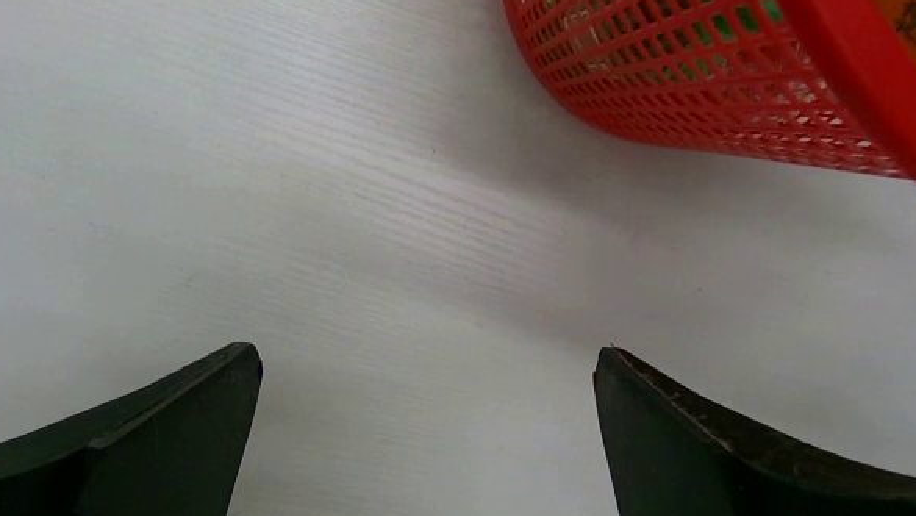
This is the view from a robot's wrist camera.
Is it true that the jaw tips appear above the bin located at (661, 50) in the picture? No.
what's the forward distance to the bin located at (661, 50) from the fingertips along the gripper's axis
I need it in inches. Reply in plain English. Along the gripper's pointing direction, the bin located at (661, 50) lies ahead of the fingertips by 3.6 in.
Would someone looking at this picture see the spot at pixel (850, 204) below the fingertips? No.
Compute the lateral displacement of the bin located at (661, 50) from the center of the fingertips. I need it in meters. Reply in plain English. The TCP must translate sideways to align with the bin located at (661, 50), by 0.070 m to the right.
